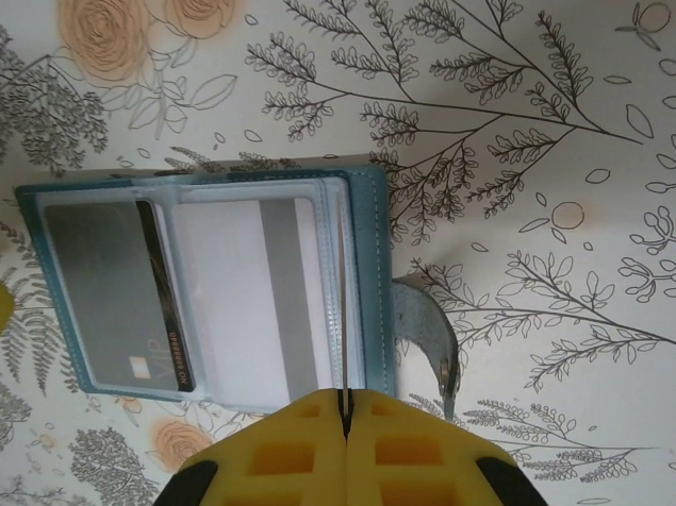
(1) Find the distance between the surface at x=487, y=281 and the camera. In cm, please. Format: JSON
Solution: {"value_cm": 14.0}
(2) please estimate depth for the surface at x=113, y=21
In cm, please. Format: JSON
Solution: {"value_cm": 14.8}
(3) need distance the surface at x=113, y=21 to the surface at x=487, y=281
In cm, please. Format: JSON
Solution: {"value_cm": 16.1}
